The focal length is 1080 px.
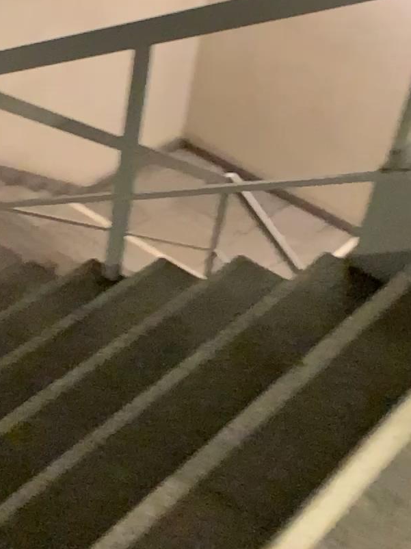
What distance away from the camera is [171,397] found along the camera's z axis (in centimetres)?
259

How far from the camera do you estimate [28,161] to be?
4.95 meters

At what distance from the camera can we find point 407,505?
1.97 m

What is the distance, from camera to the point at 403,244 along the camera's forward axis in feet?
9.53

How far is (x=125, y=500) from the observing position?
2.25m

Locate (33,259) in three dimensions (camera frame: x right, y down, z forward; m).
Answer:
(-0.66, -0.06, 4.11)

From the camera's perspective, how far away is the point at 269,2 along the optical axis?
2.91m

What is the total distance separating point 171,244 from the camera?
3.81 metres

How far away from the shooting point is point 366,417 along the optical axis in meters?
2.30

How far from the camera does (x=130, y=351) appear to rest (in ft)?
9.68
